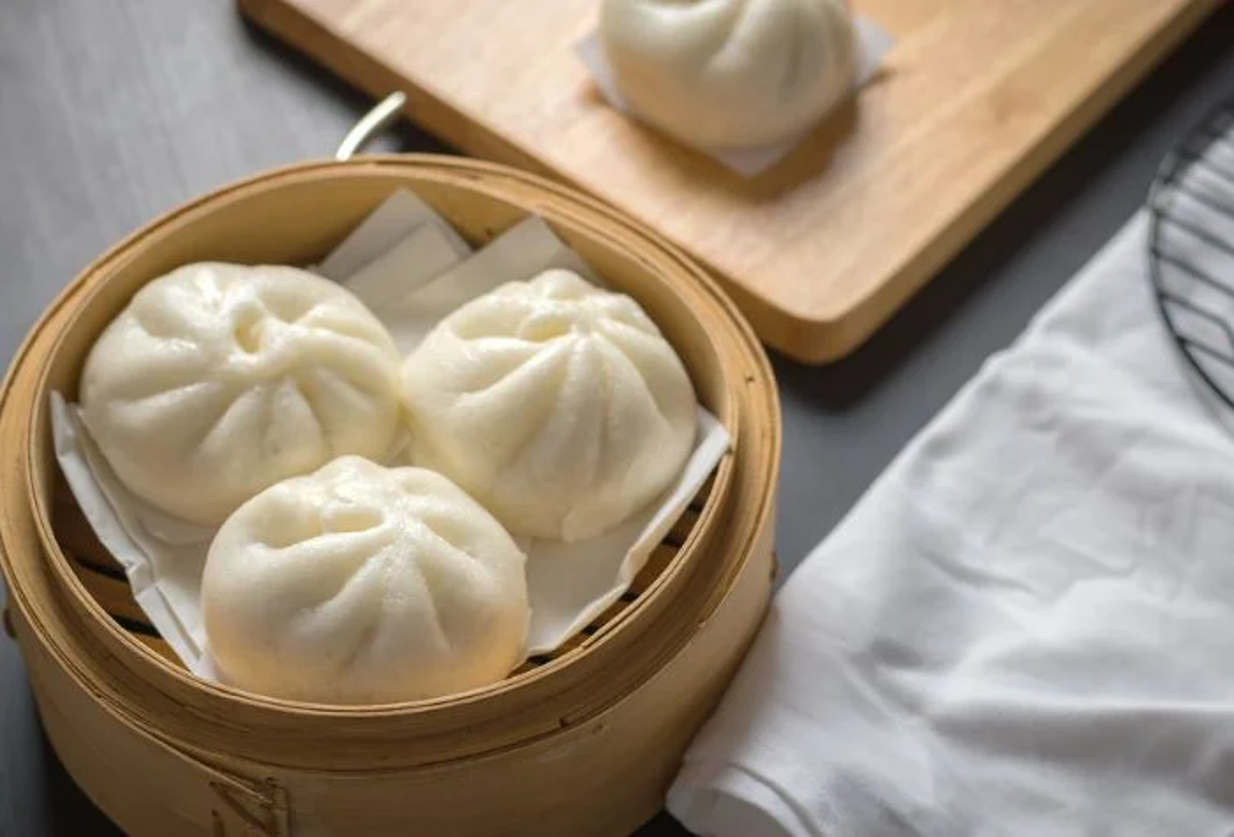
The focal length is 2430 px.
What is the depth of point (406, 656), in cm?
59.2
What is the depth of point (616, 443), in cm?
64.1
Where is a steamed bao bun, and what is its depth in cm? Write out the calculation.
Position in the image: (237, 386)
Edge pixels: (81, 414), (395, 355)
Size in the image = sqrt((395 - 81)**2 + (414 - 355)**2) = 319 px
Physical size ~ 8.4 cm
Distance = focal length * physical size / size in the image = 2430 * 8.4 / 319 = 64.0 cm
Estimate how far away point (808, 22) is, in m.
0.776
